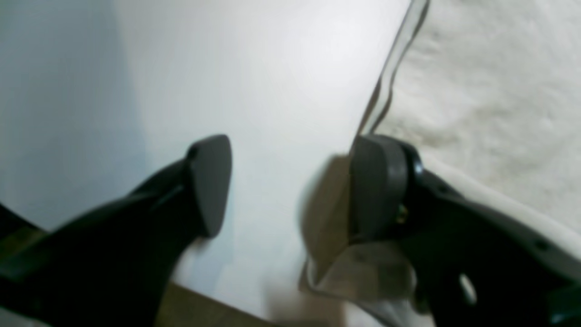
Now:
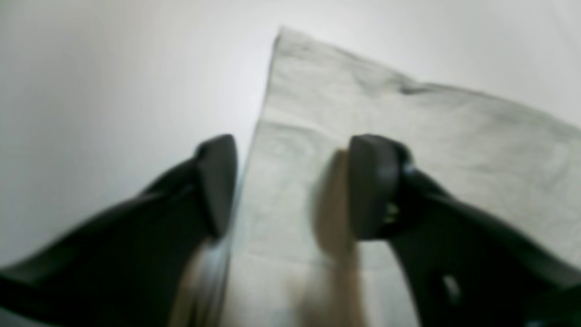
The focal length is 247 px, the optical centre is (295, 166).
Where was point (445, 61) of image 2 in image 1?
out of view
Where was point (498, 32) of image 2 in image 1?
out of view
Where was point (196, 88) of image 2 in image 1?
out of view
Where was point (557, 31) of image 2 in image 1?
out of view
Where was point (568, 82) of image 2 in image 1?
out of view
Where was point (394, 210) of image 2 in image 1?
on the gripper
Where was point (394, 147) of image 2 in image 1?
on the gripper
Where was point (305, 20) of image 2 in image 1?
out of view
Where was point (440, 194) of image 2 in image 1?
on the gripper
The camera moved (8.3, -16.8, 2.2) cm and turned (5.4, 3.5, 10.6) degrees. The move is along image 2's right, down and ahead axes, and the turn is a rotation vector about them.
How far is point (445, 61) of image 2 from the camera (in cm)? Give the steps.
Same point in image 1: out of view, so can't triangulate
Depth ≈ 13.4 cm
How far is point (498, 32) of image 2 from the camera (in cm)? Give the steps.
Same point in image 1: out of view, so can't triangulate
Depth ≈ 14.0 cm
